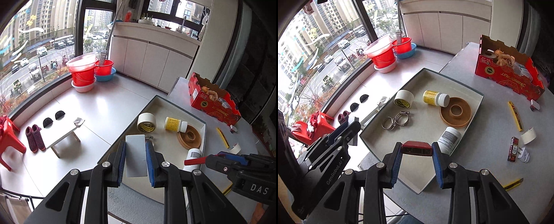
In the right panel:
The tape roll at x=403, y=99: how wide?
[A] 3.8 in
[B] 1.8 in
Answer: B
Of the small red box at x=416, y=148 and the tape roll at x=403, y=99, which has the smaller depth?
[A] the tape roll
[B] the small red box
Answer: B
